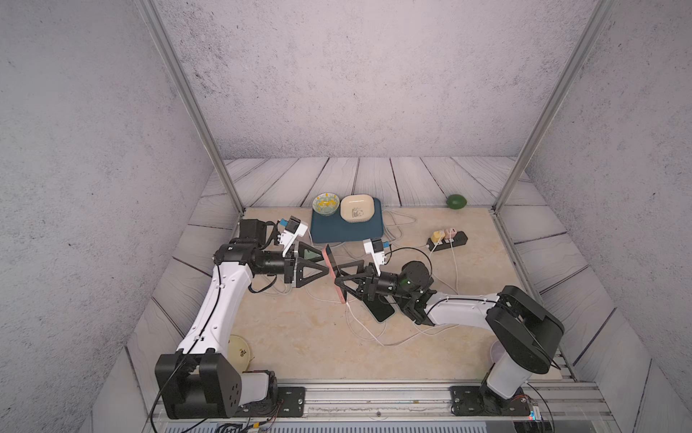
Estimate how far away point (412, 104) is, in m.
0.921
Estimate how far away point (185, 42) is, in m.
0.780
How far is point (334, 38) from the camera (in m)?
0.783
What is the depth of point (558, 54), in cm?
81.2
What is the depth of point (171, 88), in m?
0.825
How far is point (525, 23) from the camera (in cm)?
75.4
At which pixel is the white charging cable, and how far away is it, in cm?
(379, 330), 87.9 cm
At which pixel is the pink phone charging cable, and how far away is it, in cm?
(424, 334), 86.5 cm
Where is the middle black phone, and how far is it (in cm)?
(378, 306), 90.6 cm
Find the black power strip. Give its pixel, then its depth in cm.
(460, 238), 109.0 cm
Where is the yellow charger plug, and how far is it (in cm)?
(437, 236), 105.2 cm
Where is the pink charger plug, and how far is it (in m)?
(451, 232), 1.049 m
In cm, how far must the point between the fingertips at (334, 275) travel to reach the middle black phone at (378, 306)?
29.1
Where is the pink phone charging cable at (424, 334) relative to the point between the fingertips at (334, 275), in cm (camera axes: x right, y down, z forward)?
27.4, 22.0, 17.8
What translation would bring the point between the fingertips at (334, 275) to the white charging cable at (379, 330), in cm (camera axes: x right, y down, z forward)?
13.3, 21.1, 19.1
